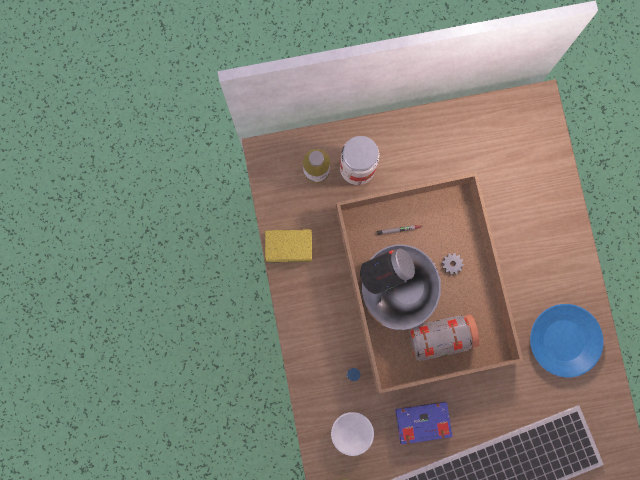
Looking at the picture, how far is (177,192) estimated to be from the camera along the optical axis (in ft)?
9.28

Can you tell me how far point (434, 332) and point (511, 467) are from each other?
32.4 centimetres

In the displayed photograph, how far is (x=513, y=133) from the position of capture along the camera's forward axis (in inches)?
79.62

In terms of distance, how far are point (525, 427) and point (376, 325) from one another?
372 mm

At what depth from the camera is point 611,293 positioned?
109.85 inches

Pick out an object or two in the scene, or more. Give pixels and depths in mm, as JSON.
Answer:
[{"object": "sponge", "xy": [288, 245], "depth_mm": 1947}]

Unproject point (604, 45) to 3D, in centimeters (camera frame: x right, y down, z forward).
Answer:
(88.8, -60.7, 289.7)

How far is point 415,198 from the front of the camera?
199.9cm

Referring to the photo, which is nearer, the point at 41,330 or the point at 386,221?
the point at 386,221

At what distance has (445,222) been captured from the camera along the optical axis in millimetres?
1992

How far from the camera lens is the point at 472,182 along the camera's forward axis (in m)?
1.97

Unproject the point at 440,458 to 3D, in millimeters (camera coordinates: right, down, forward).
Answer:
(250, 454, 1926)

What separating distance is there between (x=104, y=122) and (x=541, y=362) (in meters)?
1.58

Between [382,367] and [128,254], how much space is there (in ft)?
3.71

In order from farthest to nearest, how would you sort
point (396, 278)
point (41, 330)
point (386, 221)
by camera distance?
point (41, 330), point (386, 221), point (396, 278)

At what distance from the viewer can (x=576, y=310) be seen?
195.1 cm

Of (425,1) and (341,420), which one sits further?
(425,1)

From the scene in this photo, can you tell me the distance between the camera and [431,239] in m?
1.99
